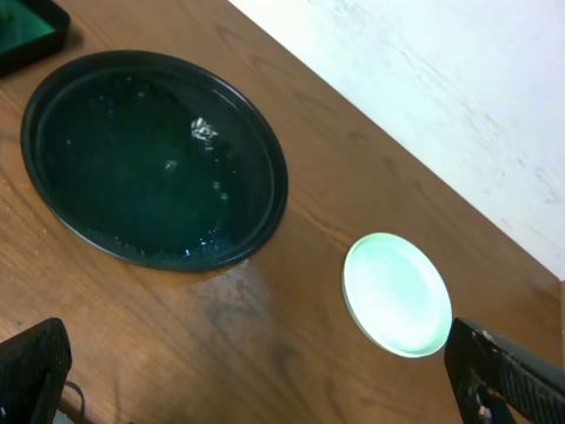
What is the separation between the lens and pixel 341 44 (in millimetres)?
753

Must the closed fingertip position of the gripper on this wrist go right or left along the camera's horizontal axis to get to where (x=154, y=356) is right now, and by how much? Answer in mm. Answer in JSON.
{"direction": "left", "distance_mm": 127}

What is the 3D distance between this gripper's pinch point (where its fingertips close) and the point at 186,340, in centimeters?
35.6

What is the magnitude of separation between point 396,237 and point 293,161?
20.5 centimetres

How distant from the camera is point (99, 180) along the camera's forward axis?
0.454m

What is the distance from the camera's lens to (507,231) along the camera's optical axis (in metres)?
0.851

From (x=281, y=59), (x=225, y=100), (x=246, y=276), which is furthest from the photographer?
(x=281, y=59)

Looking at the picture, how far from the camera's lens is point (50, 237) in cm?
39.9

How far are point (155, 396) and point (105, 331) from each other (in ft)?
0.276

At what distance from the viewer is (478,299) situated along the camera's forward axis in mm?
699

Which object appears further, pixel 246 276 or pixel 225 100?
pixel 225 100

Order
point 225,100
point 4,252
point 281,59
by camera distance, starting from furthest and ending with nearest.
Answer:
point 281,59
point 225,100
point 4,252

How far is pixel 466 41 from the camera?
665 mm

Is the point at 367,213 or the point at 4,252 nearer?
the point at 4,252

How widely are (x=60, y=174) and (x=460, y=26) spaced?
65.7 cm

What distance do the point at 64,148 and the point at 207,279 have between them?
0.791 feet

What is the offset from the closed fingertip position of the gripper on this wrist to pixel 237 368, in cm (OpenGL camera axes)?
(-4.4, -14.3, -33.8)

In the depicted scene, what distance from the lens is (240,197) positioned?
0.548m

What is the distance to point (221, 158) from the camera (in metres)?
0.566

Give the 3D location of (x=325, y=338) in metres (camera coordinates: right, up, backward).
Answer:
(0.055, -0.166, -0.507)

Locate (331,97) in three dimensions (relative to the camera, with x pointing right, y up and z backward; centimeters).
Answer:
(9.9, 23.7, -79.7)

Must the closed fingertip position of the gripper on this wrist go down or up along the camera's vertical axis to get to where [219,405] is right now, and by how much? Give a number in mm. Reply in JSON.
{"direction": "down", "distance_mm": 173}

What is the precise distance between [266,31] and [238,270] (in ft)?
1.811

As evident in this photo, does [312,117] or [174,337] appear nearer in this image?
[174,337]

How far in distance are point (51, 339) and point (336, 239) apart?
53.8 centimetres

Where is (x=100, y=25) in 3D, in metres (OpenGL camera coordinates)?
(-0.294, 0.301, -0.589)

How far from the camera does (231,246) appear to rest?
0.497 meters
